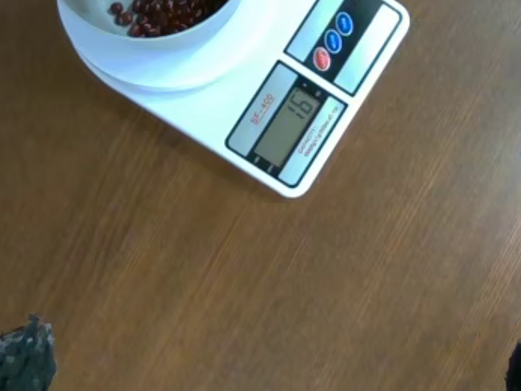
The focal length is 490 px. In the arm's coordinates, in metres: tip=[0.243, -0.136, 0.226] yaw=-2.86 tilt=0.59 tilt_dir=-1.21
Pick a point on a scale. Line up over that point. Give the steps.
Scale: at (262, 92)
Spot straight below the gripper: (304, 281)
Error right in the image ≈ -0.029 m
Error up in the image ≈ 0.124 m
Image right, in the arm's axes = (cos(yaw), sin(yaw)) = (cos(-2.86), sin(-2.86)) = (-0.961, -0.278)
Image up, in the arm's axes = (-sin(yaw), cos(yaw)) = (0.278, -0.961)
Move = error right · image right + error up · image up = -0.029 · (-0.961, -0.278) + 0.124 · (0.278, -0.961) = (0.062, -0.111) m
Target = tip + move = (0.243, -0.136) + (0.062, -0.111) = (0.305, -0.247) m
Length of the move = √(0.062² + (-0.111)²) = 0.127 m
Lined up already (within 0.02 m)? 0.127 ≥ 0.02, so no
